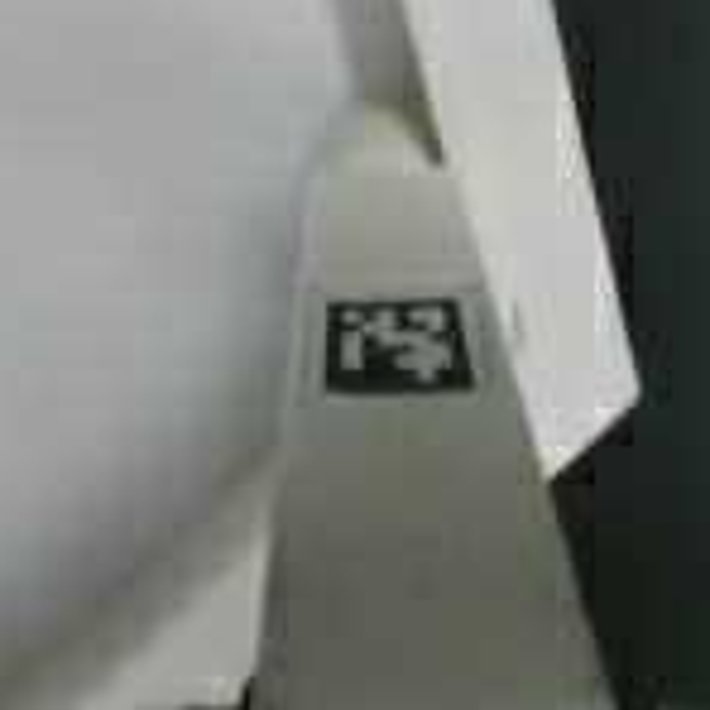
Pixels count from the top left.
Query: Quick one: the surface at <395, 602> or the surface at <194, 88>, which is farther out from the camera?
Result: surface at <194, 88>
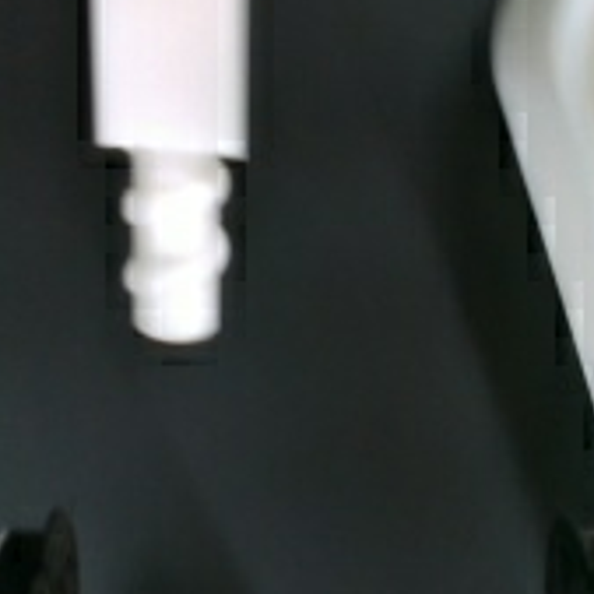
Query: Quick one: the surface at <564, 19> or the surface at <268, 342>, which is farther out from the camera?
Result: surface at <268, 342>
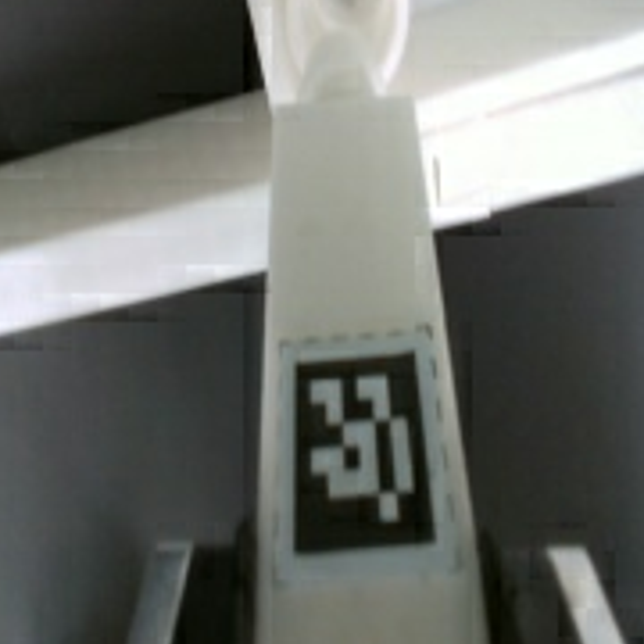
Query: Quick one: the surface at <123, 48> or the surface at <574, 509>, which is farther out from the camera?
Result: surface at <574, 509>
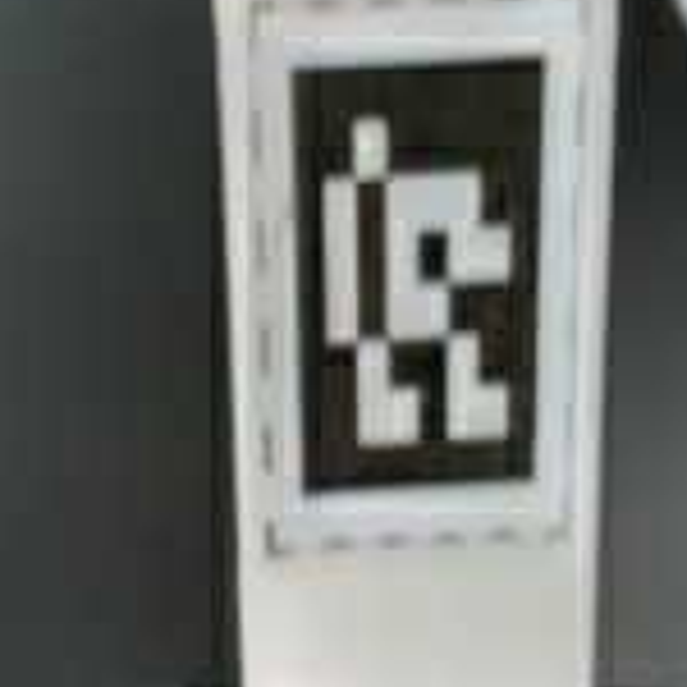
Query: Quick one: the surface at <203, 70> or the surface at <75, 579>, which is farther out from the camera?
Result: surface at <75, 579>
